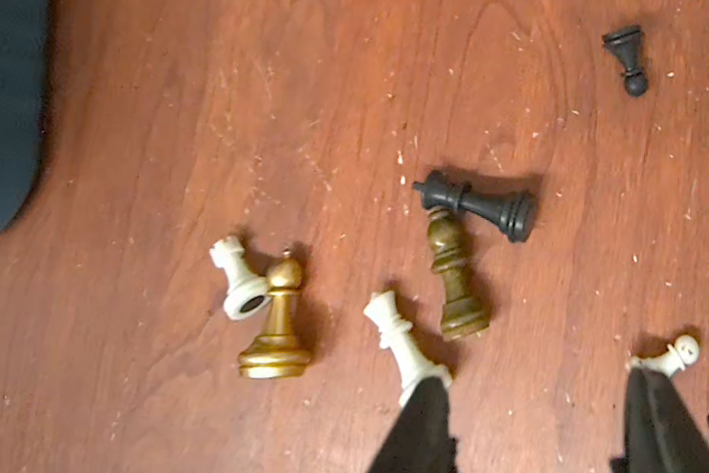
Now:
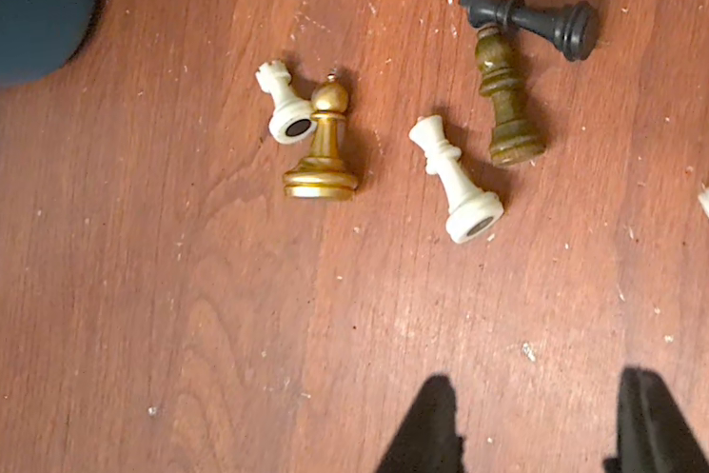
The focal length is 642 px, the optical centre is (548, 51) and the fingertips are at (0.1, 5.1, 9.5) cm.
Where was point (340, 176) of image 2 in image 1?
[295, 354]
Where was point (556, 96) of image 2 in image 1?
[499, 271]
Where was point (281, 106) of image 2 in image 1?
[236, 283]
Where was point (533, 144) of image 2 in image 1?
[480, 319]
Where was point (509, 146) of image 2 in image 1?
[459, 323]
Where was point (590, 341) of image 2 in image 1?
out of view
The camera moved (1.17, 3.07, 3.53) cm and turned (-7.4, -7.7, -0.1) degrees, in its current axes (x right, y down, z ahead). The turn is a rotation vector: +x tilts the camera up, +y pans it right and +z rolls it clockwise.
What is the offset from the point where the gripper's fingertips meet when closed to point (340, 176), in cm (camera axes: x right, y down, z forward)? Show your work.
Same point in image 1: (295, 354)
Lens distortion: small, but non-square pixels can throw off triangulation
Estimated depth ≈ 21.9 cm
Right of the camera ≈ -7.1 cm
Down from the camera ≈ 4.0 cm
Offset = (right, down, depth) − fingertips = (-7.1, 4.0, 21.9) − (0.1, 5.1, 9.5) = (-7.2, -1.1, 12.4) cm
Is that point where the fingertips would close? no
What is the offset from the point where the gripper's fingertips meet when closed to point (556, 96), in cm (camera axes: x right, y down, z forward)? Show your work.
Same point in image 1: (499, 271)
Lens distortion: small, but non-square pixels can throw off triangulation
Estimated depth ≈ 20.9 cm
Right of the camera = (x − centre x) × depth / focal length = (556 − 548) × 20.9 / 642 = 0.3 cm
Down from the camera = (y − centre y) × depth / focal length = (96 − 51) × 20.9 / 642 = 1.5 cm
Offset = (right, down, depth) − fingertips = (0.3, 1.5, 20.9) − (0.1, 5.1, 9.5) = (0.2, -3.6, 11.4) cm
Is that point where the fingertips would close? no
